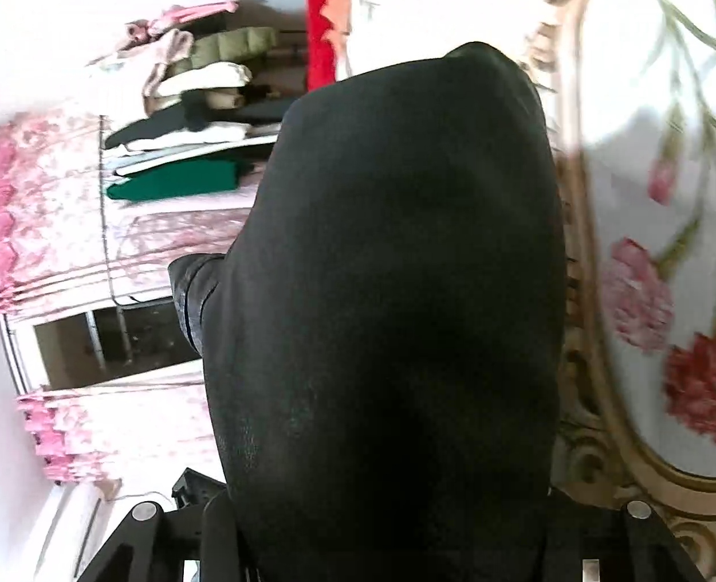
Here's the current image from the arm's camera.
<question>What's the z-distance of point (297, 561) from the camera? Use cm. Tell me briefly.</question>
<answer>The camera sees point (297, 561) at a depth of 6.3 centimeters.</answer>
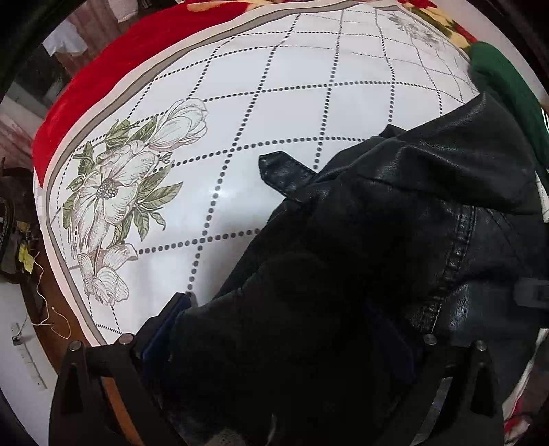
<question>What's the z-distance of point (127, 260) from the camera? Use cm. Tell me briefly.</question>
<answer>The camera sees point (127, 260) at a depth of 12.2 centimeters.</answer>
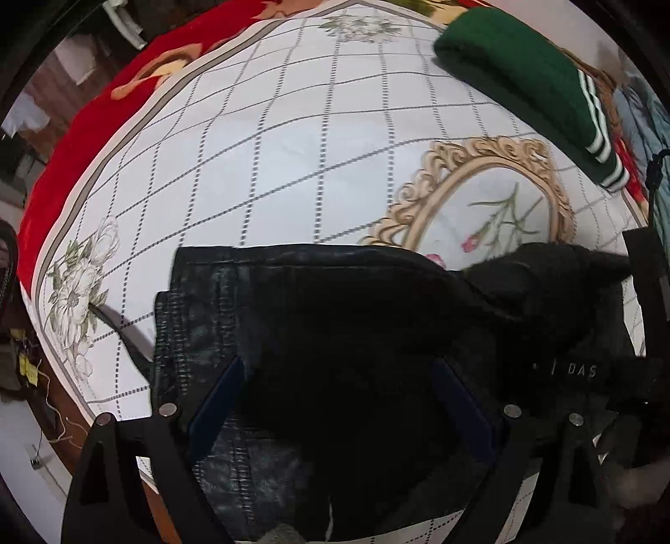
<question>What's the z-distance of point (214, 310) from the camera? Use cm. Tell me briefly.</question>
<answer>The camera sees point (214, 310) at a depth of 13.8 centimeters.</answer>
